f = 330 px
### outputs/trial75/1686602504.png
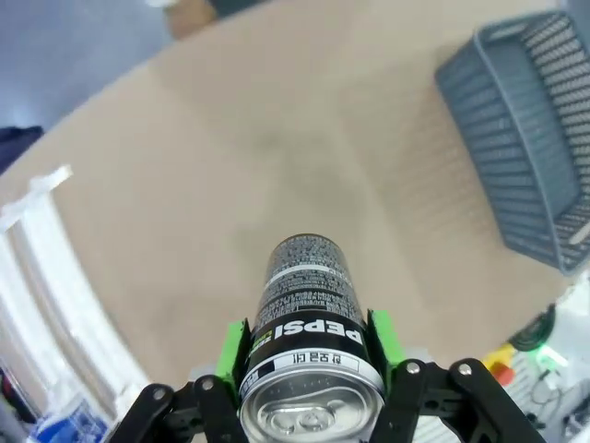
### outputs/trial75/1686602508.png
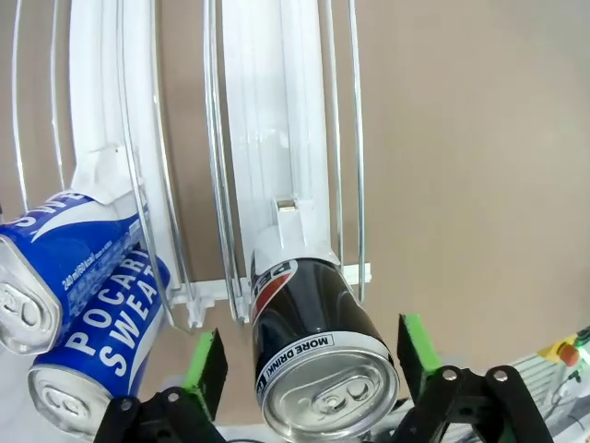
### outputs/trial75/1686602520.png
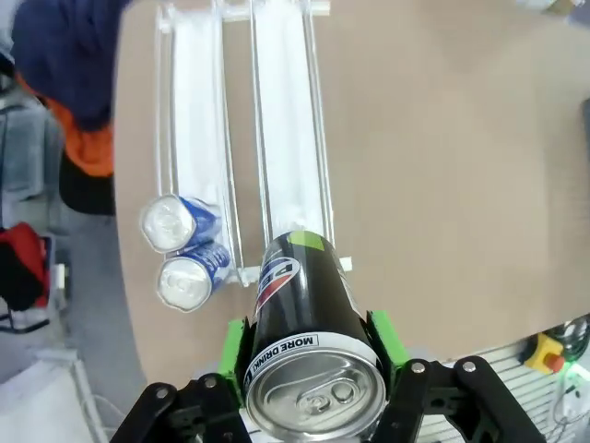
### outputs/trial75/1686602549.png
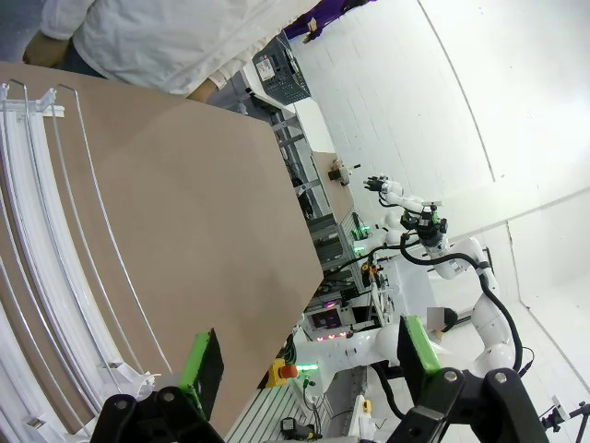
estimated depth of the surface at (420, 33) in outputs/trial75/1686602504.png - 383 millimetres
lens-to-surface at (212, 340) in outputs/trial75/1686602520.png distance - 435 millimetres
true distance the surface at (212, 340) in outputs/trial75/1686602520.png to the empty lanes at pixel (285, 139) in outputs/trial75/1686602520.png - 288 millimetres
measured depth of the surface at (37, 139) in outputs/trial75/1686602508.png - 198 millimetres
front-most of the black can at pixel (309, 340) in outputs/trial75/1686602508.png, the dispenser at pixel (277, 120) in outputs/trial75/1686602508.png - the black can
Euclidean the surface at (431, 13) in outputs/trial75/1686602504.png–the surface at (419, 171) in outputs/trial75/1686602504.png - 236 millimetres
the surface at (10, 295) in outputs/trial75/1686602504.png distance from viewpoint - 373 millimetres
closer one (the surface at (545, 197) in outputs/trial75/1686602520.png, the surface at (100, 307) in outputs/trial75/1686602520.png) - the surface at (545, 197) in outputs/trial75/1686602520.png
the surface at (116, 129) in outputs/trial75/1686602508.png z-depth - 203 millimetres
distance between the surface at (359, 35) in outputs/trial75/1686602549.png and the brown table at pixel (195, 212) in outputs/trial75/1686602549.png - 3916 millimetres
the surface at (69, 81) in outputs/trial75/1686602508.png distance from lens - 189 millimetres
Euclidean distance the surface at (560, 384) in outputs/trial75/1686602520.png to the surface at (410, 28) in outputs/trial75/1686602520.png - 871 millimetres
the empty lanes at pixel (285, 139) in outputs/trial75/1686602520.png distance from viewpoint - 418 millimetres
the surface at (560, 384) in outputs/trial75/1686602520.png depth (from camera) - 588 millimetres
